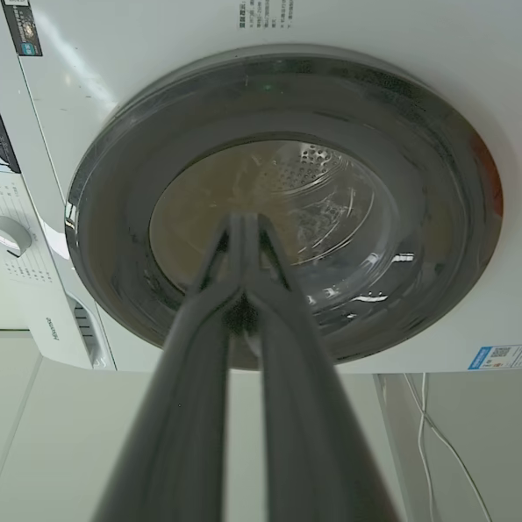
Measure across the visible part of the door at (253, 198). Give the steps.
True size: about 45.1 cm
Edge pixels: (71, 183), (500, 220)
Size in pixels = sqrt((500 - 71)^2 + (220 - 183)^2) = 431 px
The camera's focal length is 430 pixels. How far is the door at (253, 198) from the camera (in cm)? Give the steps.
Depth = focal length * true size / size in pixels = 430 * 45.1 / 431 = 45.0 cm
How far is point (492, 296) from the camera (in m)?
0.604
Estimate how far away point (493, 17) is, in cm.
37.3
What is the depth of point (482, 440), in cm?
94.1
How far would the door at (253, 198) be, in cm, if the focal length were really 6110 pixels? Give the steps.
Depth = focal length * true size / size in pixels = 6110 * 45.1 / 431 = 639.4 cm
